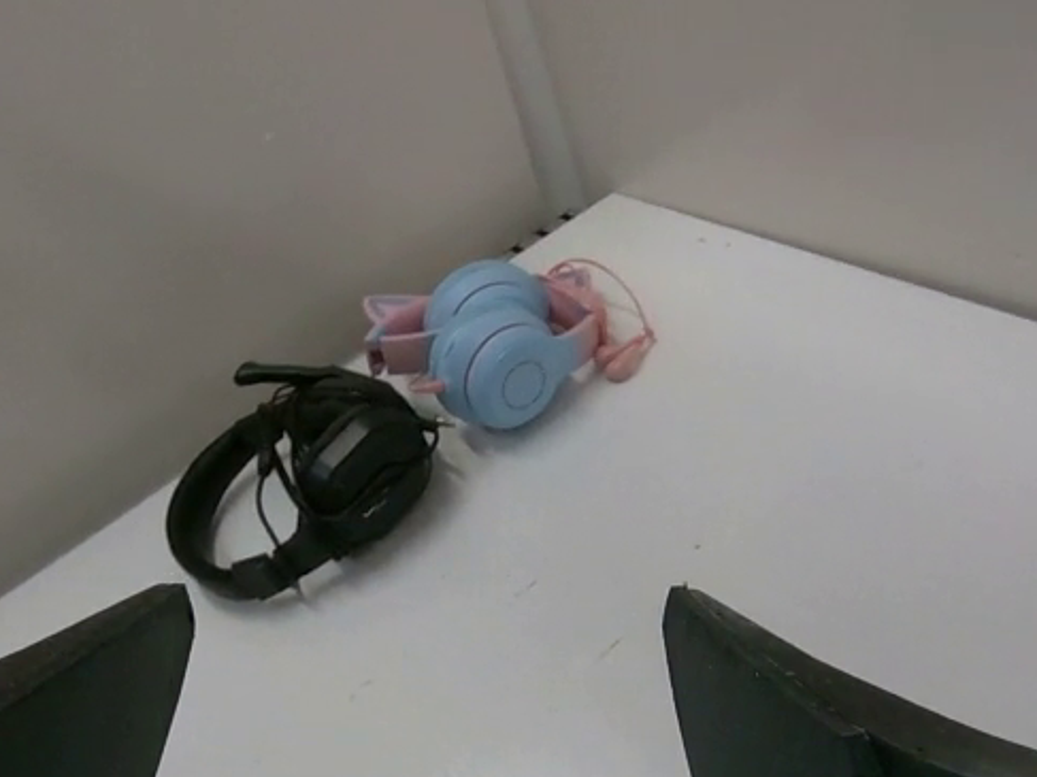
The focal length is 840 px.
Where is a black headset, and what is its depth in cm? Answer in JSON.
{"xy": [358, 473], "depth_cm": 49.2}
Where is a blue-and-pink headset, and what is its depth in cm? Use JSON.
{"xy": [501, 335], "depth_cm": 51.5}
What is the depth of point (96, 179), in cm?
59.2
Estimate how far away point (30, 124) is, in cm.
55.7
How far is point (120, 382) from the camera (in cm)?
66.1
